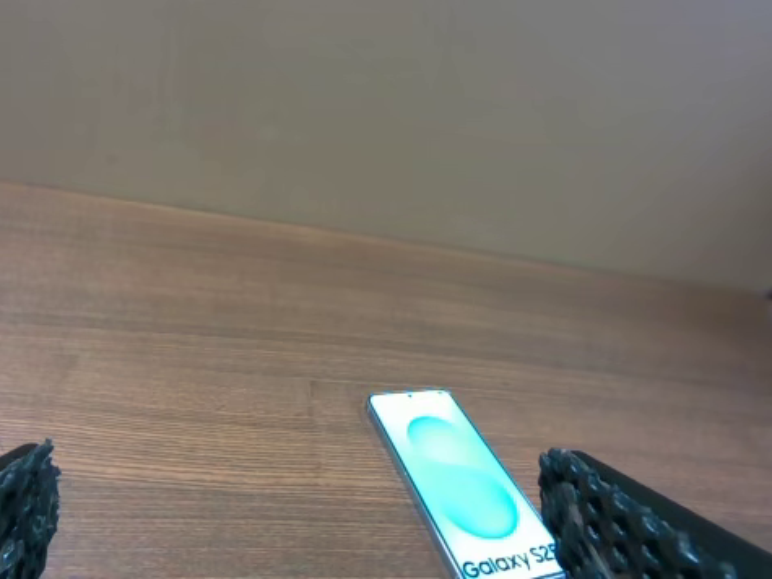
Question: up/down in my cam frame to face the phone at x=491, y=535
A) up
B) down
Answer: B

Question: How far apart sideways are the gripper tips and the phone, and in what direction?
A) 10.2 cm left
B) 10.2 cm right
Answer: B

Question: How far past the fingertips, in the pointing direction, is the phone?
A) 20.3 cm
B) 13.1 cm
C) 31.4 cm
D) 8.5 cm
Answer: B

